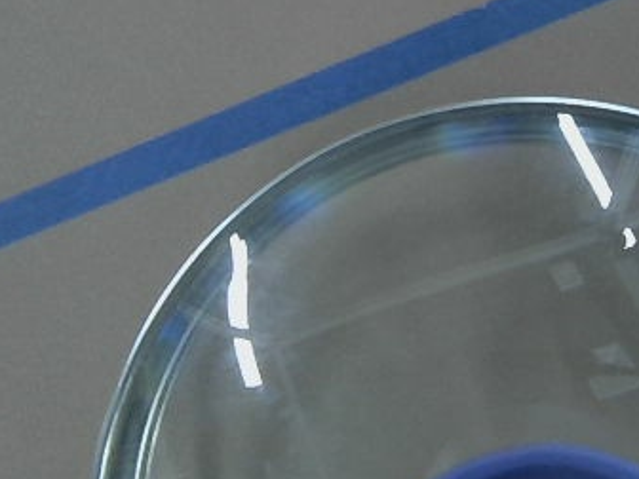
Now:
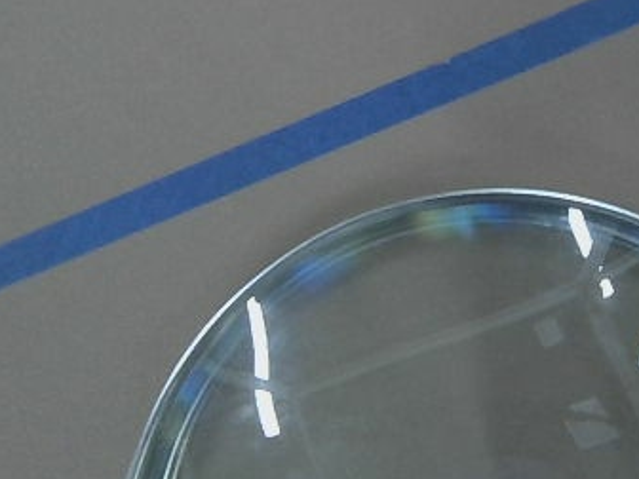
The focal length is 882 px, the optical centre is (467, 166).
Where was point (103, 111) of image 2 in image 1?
[120, 56]
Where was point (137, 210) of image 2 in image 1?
[156, 161]
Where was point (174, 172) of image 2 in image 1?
[194, 121]
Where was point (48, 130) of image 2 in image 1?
[62, 76]
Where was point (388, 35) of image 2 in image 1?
out of view
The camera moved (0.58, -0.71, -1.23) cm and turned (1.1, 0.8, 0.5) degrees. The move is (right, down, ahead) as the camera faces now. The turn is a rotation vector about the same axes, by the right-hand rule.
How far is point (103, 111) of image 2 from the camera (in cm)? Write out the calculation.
Same point in image 1: (120, 56)
Lens distortion: small
Without the rotation = (120, 56) rotated by (-1.1, -0.8, -0.5) degrees = (106, 76)
Parallax in y = 76 - 111 = -35 px
Pixels from centre = 76 - 166 = -90 px
Depth = (focal length * move down - pixels from centre * move ahead) / parallax = (882 * (-0.71) - (-90) * (-1.23)) / (-35) = (-626.22 - 110.7) / (-35) = -736.92 / (-35) = 21.1 cm
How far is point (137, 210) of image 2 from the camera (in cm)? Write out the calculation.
Same point in image 1: (156, 161)
Lens distortion: small
Without the rotation = (156, 161) rotated by (-1.1, -0.8, -0.5) degrees = (142, 181)
Parallax in y = 181 - 210 = -29 px
Pixels from centre = 181 - 166 = 15 px
Depth = (focal length * move down - pixels from centre * move ahead) / parallax = (882 * (-0.71) - 15 * (-1.23)) / (-29) = (-626.22 - (-18.45)) / (-29) = -607.77 / (-29) = 21.0 cm
